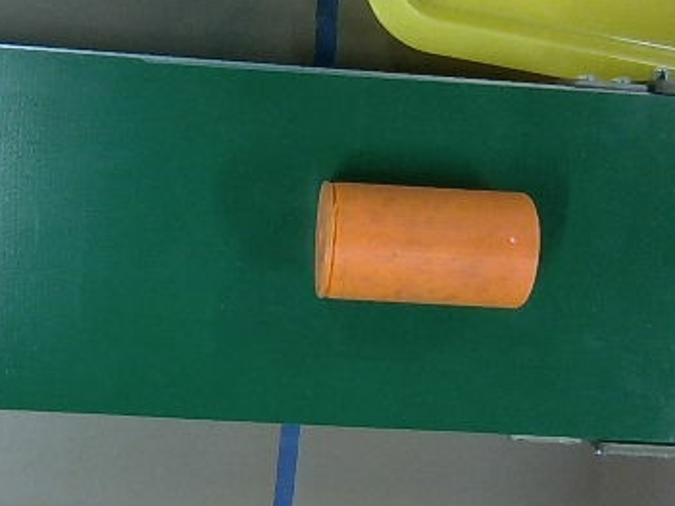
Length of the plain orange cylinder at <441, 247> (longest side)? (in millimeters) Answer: 85 mm
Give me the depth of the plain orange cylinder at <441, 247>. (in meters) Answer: 0.336 m
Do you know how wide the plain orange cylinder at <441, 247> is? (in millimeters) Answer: 44 mm
